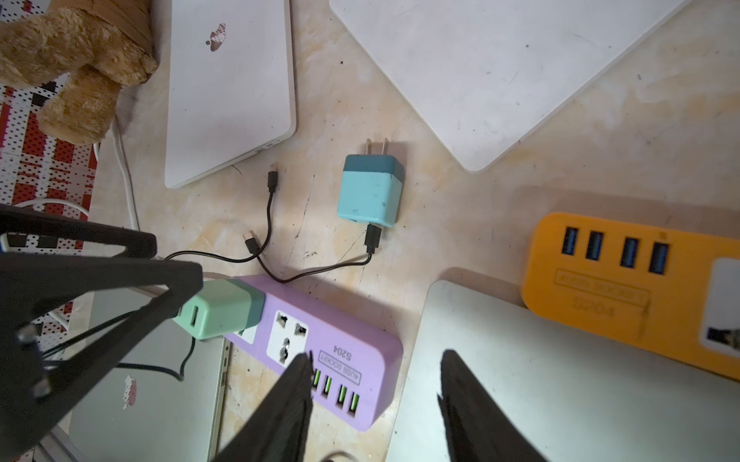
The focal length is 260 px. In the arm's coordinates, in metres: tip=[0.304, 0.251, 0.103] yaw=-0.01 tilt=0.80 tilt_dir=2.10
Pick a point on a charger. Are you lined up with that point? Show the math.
Charger: at (374, 175)
Going straight down, the gripper lands at: (431, 336)
Gap right in the picture ≈ -0.032 m
Gap up in the picture ≈ 0.100 m
Picture right, in the arm's axes = (cos(yaw), sin(yaw)) = (cos(-0.01), sin(-0.01)) = (1.000, -0.010)
Picture up, in the arm's axes = (-sin(yaw), cos(yaw)) = (0.010, 1.000)
Move = gap right × picture right + gap up × picture up = -0.032 × (1.000, -0.010) + 0.100 × (0.010, 1.000) = (-0.031, 0.100) m
Goal = tip + move = (0.304, 0.251) + (-0.031, 0.100) = (0.273, 0.351) m
Distance to move = √((-0.031)² + 0.100²) = 0.105 m
Lined up (within 0.02 m)? 0.105 ≥ 0.02, so no
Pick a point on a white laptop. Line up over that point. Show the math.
White laptop: at (232, 92)
Going straight down, the gripper lands at: (431, 336)
Gap right in the picture ≈ -0.210 m
Gap up in the picture ≈ 0.223 m
Picture right, in the arm's axes = (cos(yaw), sin(yaw)) = (cos(-0.01), sin(-0.01)) = (1.000, -0.010)
Picture up, in the arm's axes = (-sin(yaw), cos(yaw)) = (0.010, 1.000)
Move = gap right × picture right + gap up × picture up = -0.210 × (1.000, -0.010) + 0.223 × (0.010, 1.000) = (-0.208, 0.225) m
Goal = tip + move = (0.304, 0.251) + (-0.208, 0.225) = (0.096, 0.476) m
Distance to move = √((-0.208)² + 0.225²) = 0.306 m
Already lined up (within 0.02 m)? 0.306 ≥ 0.02, so no
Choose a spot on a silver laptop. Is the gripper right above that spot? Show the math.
Silver laptop: at (145, 416)
Going straight down, the gripper lands at: (431, 336)
Gap right in the picture ≈ -0.337 m
Gap up in the picture ≈ -0.113 m
Picture right, in the arm's axes = (cos(yaw), sin(yaw)) = (cos(-0.01), sin(-0.01)) = (1.000, -0.010)
Picture up, in the arm's axes = (-sin(yaw), cos(yaw)) = (0.010, 1.000)
Move = gap right × picture right + gap up × picture up = -0.337 × (1.000, -0.010) + (-0.113) × (0.010, 1.000) = (-0.338, -0.110) m
Goal = tip + move = (0.304, 0.251) + (-0.338, -0.110) = (-0.034, 0.141) m
Distance to move = √((-0.338)² + (-0.110)²) = 0.355 m
Lined up (within 0.02 m)? 0.355 ≥ 0.02, so no
